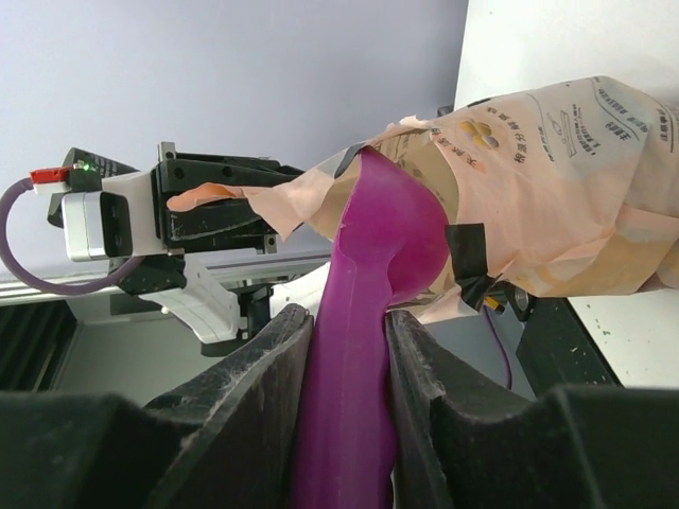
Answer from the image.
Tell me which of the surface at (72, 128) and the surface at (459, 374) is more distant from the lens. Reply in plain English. Farther: the surface at (72, 128)
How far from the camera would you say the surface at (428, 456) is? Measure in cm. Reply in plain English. Its depth is about 6.4 cm.
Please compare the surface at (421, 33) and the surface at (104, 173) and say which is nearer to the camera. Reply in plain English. The surface at (104, 173) is closer to the camera.
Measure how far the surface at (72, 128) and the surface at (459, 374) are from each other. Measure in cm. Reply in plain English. The distance is about 79.2 cm.
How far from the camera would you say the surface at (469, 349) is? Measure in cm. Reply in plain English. 72.7 cm or so.
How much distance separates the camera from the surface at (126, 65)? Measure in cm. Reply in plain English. Roughly 65.4 cm from the viewpoint.
